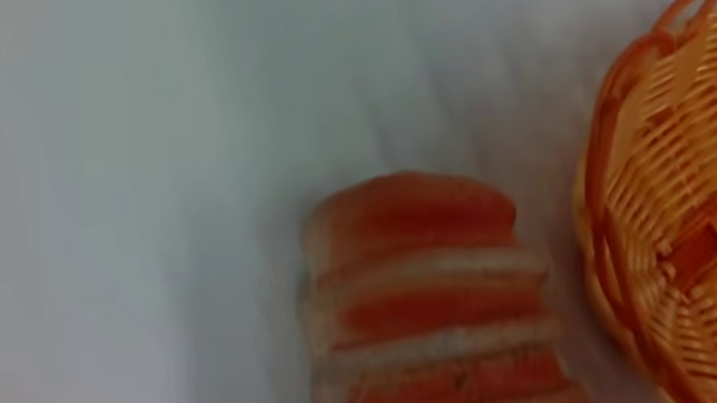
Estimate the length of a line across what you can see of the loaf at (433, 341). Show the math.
Real size ≈ 5.6 cm
Edge pixels: (310, 360), (556, 323)
Size in pixels = √((556 − 310)² + (360 − 323)²) = 249 px
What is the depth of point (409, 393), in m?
0.182
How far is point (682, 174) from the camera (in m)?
0.252
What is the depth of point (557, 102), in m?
0.269
